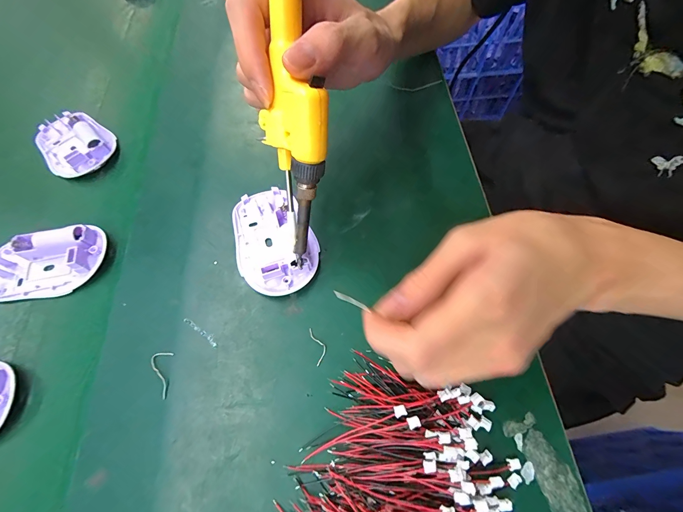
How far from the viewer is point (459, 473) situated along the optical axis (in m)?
0.18

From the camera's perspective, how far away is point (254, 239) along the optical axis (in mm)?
257

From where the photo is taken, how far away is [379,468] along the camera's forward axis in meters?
0.19

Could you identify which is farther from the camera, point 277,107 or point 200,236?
point 200,236

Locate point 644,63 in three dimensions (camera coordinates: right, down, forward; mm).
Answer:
(200, -127, 208)

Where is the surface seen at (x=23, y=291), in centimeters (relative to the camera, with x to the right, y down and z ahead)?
(-24.8, 2.7, 24.5)

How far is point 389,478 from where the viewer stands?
0.18m

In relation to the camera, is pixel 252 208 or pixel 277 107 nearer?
pixel 277 107

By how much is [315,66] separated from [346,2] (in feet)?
0.19

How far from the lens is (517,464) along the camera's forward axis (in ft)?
0.62

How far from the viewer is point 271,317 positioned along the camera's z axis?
0.763 ft

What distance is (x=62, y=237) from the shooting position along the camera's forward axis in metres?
0.25

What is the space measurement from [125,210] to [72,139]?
112mm

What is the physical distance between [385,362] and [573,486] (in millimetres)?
129

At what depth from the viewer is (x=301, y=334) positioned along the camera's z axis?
22.6 centimetres

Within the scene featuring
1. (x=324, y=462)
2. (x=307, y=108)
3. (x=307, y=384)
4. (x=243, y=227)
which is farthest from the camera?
(x=243, y=227)

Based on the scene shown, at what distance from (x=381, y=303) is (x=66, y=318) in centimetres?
24.1

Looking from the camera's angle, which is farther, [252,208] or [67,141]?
[67,141]

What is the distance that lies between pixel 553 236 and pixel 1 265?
1.277 ft

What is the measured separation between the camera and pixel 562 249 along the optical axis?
0.16 meters

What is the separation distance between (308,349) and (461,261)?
0.12 meters

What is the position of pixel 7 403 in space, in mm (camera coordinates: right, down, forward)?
(-220, 97, 208)

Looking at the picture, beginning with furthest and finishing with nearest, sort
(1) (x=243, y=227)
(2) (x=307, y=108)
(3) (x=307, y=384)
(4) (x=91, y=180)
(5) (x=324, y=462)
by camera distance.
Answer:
1. (4) (x=91, y=180)
2. (1) (x=243, y=227)
3. (3) (x=307, y=384)
4. (5) (x=324, y=462)
5. (2) (x=307, y=108)
